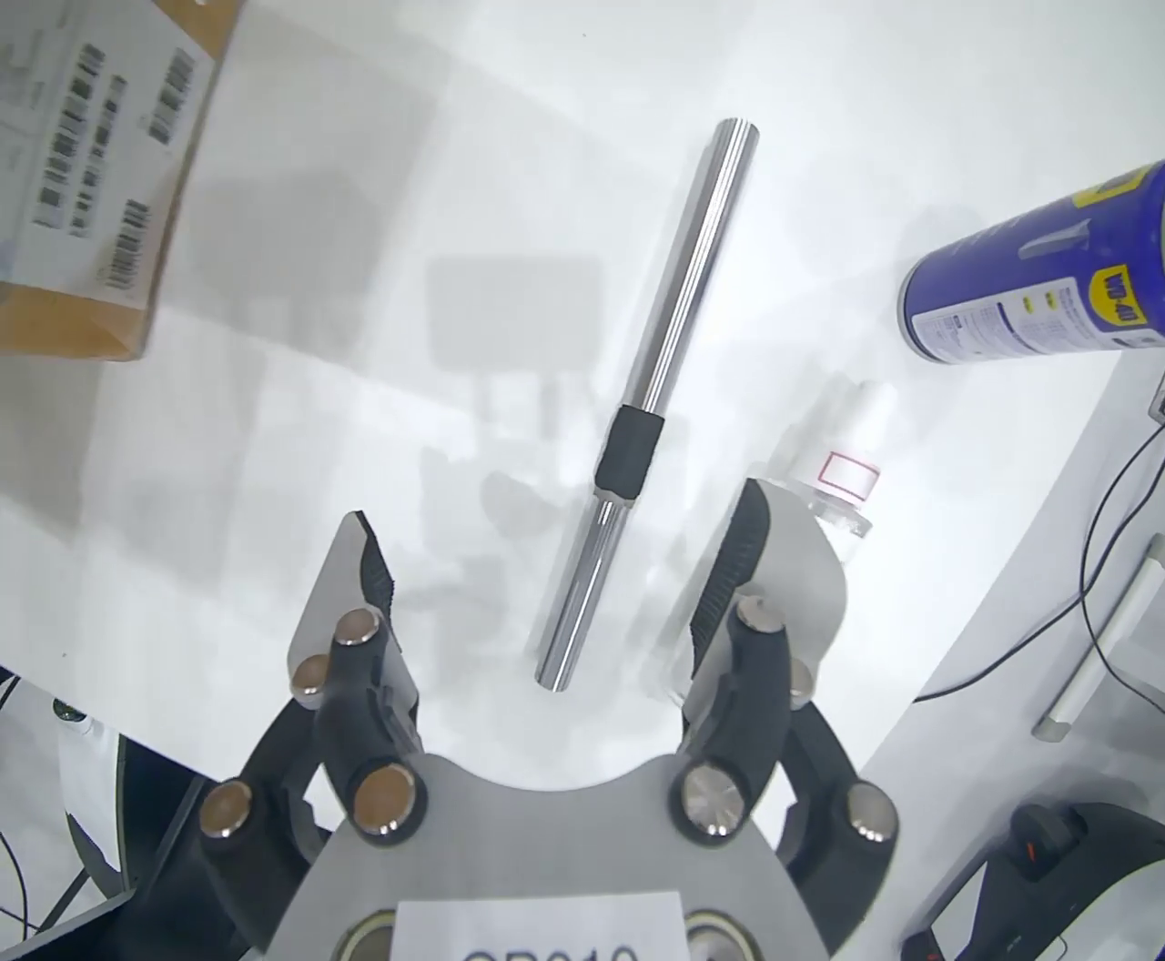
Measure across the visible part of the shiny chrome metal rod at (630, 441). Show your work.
Physical size ≈ 23.8 cm
Edges: (549, 689), (738, 119)
Apparent size = √((738 − 549)² + (689 − 119)²) = 601 px
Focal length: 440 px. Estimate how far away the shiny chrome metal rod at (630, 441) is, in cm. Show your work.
Depth = focal length × physical size / apparent size = 440 × 23.8 / 601 = 17.4 cm
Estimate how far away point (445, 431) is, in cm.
18.5
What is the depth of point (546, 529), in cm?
19.3
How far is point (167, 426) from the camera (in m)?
0.186
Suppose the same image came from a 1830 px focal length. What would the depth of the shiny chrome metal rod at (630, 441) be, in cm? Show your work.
Depth = focal length × physical size / apparent size = 1830 × 23.8 / 601 = 72.5 cm
